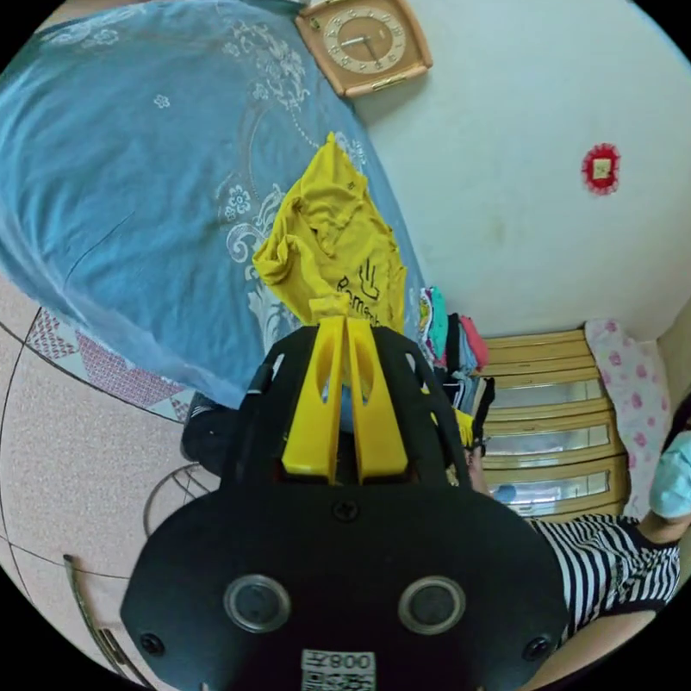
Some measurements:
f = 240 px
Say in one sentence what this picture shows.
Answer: A black gripper with yellow fingers reaches towards a piece of clothing on a bed, with a clock, a pile of clothes and a person in a face mask nearby.
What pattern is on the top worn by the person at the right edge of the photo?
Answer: Black and white stripes
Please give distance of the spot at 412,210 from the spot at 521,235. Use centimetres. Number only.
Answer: 94.4
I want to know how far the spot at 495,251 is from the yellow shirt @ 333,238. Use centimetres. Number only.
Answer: 172.8
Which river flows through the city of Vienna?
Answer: The Danube
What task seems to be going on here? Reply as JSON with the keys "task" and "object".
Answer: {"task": "handling or folding laundry", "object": "garment"}
